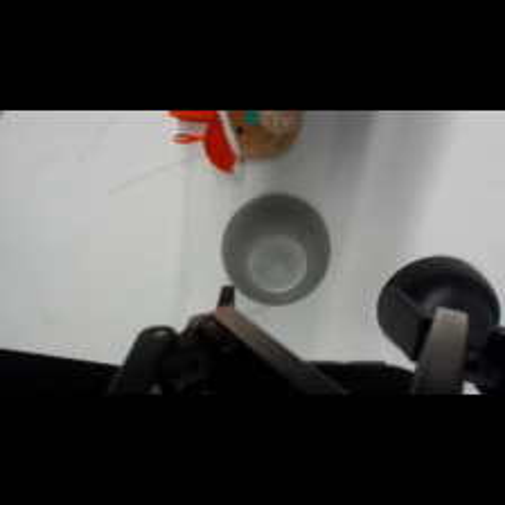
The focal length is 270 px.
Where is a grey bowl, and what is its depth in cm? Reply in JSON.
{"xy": [276, 249], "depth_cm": 39.5}
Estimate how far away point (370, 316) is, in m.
0.474
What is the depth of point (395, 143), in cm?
39.8
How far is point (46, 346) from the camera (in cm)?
51.4
